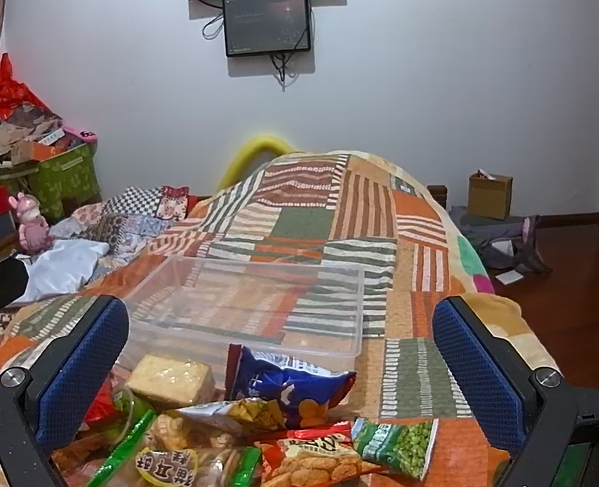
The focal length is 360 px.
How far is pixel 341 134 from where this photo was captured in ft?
5.562

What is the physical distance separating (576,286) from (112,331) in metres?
1.884

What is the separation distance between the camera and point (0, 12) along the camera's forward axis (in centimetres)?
129.9

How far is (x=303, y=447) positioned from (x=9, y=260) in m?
0.209

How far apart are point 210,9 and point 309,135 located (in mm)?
801

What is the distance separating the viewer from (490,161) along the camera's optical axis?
1.701 m

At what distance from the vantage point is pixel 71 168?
157.4 cm

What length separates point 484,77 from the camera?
150.0cm

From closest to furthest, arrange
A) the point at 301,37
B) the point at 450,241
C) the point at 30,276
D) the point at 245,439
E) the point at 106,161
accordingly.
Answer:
the point at 245,439 → the point at 450,241 → the point at 30,276 → the point at 301,37 → the point at 106,161

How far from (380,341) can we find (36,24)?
238.3 centimetres

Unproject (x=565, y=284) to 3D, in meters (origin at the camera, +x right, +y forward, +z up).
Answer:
(1.271, 1.384, -0.236)

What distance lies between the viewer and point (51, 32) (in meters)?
1.460

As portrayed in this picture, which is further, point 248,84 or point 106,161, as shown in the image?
point 106,161

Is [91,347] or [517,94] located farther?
[517,94]

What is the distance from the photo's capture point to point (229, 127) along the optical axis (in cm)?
170.8

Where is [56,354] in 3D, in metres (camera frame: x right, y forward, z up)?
(-0.060, 0.073, -0.030)

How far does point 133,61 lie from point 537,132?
220.2 centimetres

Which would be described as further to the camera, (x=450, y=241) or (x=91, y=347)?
(x=450, y=241)

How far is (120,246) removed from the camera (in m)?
1.097

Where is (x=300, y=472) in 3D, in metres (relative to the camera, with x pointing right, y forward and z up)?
(0.003, 0.200, -0.148)

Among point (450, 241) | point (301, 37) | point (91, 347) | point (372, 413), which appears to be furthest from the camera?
point (301, 37)

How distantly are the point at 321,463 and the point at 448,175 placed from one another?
1795 mm

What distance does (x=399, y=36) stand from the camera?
1451 millimetres
